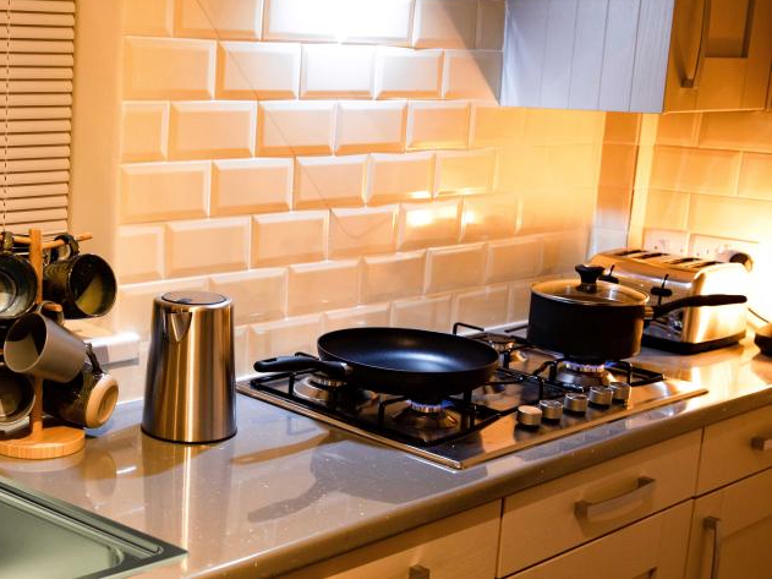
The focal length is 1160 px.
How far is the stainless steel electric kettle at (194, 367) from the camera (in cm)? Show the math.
Edges: (188, 291), (188, 444)
Physical size ≈ 25.6 cm
Size in pixels = 444 - 291 = 153 px
Distance from the camera = focal length · physical size / size in pixels = 1160 · 25.6 / 153 = 194.1 cm
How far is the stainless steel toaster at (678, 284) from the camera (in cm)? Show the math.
Edges: (589, 260), (751, 269)
Physical size ≈ 39.0 cm
Size in pixels = √((751 - 589)² + (269 - 260)²) = 162 px
Distance from the camera = focal length · physical size / size in pixels = 1160 · 39.0 / 162 = 279.3 cm
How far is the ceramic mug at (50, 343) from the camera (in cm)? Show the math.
Edges: (2, 348), (87, 348)
Physical size ≈ 13.2 cm
Size in pixels = 87 - 2 = 85 px
Distance from the camera = focal length · physical size / size in pixels = 1160 · 13.2 / 85 = 180.1 cm
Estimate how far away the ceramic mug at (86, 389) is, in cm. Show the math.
Edges: (53, 418), (108, 373)
Physical size ≈ 11.5 cm
Size in pixels = √((108 - 53)² + (418 - 373)²) = 71 px
Distance from the camera = focal length · physical size / size in pixels = 1160 · 11.5 / 71 = 187.9 cm
